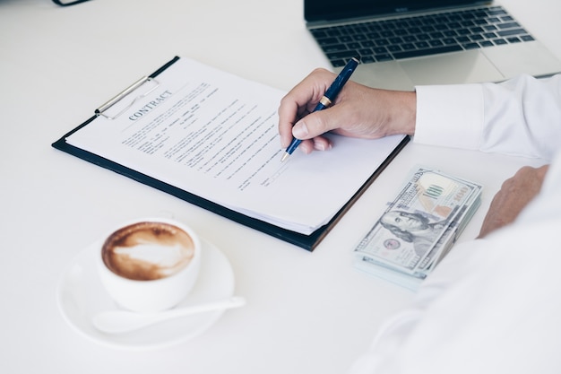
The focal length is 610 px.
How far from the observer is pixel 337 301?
70 centimetres

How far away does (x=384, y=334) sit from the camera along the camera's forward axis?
0.60 meters

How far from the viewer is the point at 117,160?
0.88 meters

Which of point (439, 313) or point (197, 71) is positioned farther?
point (197, 71)

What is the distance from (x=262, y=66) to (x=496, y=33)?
1.52 feet

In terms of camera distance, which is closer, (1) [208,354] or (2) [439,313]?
(2) [439,313]

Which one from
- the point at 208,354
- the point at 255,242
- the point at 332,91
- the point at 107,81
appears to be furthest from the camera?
the point at 107,81

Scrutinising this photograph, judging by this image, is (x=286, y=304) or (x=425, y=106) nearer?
(x=286, y=304)

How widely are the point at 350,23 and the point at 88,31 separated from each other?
52 centimetres

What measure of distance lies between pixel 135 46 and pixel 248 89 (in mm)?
288

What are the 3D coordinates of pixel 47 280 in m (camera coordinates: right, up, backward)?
(-0.28, -0.11, -0.73)

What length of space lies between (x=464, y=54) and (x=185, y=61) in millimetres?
511

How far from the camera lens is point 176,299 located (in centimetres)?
64

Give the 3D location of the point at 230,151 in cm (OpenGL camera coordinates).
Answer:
(-7, 5, -89)

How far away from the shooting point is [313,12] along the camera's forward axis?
1.20 m

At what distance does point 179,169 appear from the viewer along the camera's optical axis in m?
0.86

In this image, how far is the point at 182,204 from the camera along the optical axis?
0.83 m

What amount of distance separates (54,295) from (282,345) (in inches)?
10.8

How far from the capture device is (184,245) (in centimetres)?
66

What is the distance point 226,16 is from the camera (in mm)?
1279

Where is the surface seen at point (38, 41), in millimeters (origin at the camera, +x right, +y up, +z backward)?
(-469, 282, -1189)

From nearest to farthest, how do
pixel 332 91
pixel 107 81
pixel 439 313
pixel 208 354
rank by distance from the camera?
pixel 439 313
pixel 208 354
pixel 332 91
pixel 107 81

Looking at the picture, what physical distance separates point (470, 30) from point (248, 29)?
1.43ft
